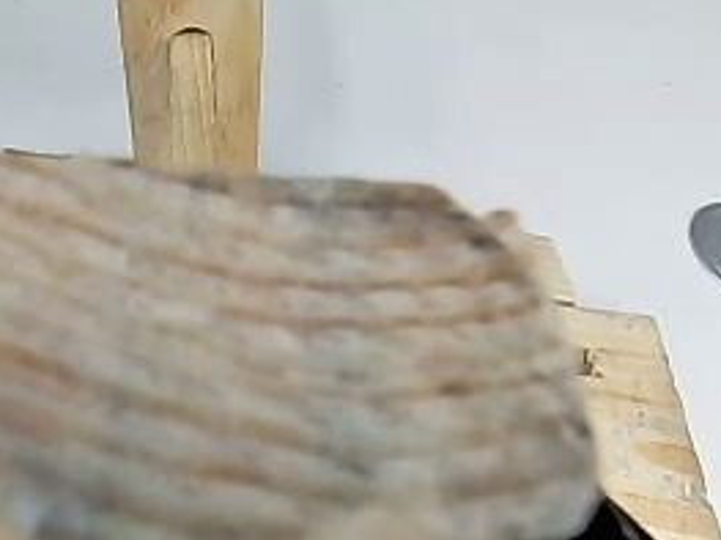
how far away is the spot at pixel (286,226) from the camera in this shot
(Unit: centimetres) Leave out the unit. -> 6.6
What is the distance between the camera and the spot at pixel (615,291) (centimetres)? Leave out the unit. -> 39.1
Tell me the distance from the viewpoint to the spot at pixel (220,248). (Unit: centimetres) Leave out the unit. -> 6.3
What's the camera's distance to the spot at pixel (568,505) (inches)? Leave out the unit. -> 2.5
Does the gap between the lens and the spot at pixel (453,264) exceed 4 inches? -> Nope.
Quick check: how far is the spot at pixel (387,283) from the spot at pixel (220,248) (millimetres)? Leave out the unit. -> 13
